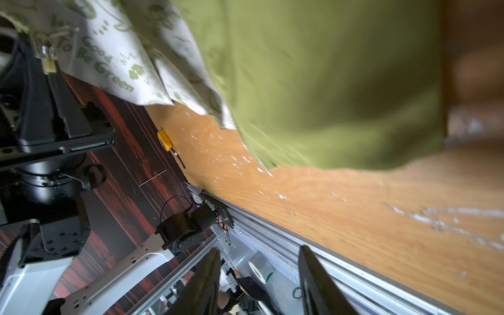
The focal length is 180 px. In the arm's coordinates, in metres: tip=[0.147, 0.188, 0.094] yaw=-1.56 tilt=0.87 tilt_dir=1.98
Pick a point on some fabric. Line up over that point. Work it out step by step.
Fabric: pixel (324, 71)
Where the gripper would land: (254, 256)
Error right in the picture ≈ -0.021 m (as if seen from straight overhead; perspective puts the point's pixel right of the landing spot)
Error up in the picture ≈ 0.068 m
Picture right, in the arm's axes = (cos(yaw), sin(yaw)) = (cos(-1.56), sin(-1.56)) = (0.011, -1.000)
Picture up, in the arm's axes = (-sin(yaw), cos(yaw)) = (1.000, 0.011)
Move = error right × picture right + error up × picture up = -0.021 × (0.011, -1.000) + 0.068 × (1.000, 0.011) = (0.068, 0.022) m
New position = tip + move = (0.147, 0.188) + (0.068, 0.022) = (0.215, 0.210) m
Length of the move = √(0.068² + 0.022²) = 0.071 m
Lined up before moving (within 0.02 m)? 0.071 ≥ 0.02, so no
